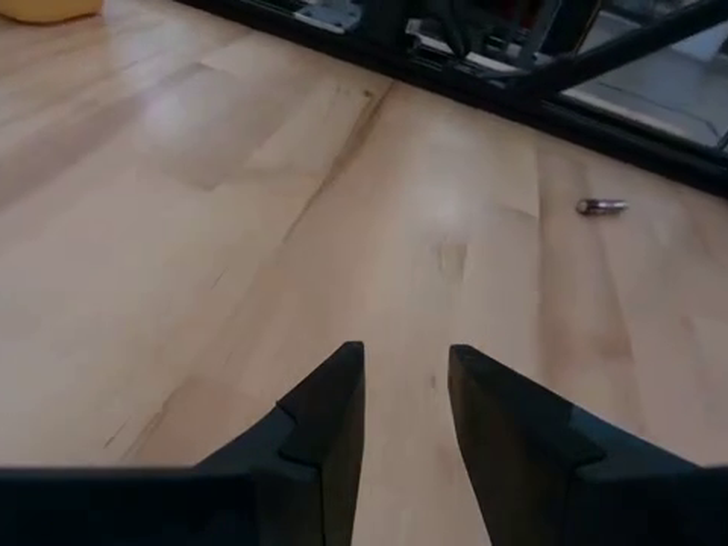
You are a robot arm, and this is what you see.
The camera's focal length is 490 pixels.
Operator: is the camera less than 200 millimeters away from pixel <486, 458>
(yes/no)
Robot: yes
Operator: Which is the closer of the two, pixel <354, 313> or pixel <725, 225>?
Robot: pixel <354, 313>
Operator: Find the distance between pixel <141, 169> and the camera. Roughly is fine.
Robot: around 259 millimeters
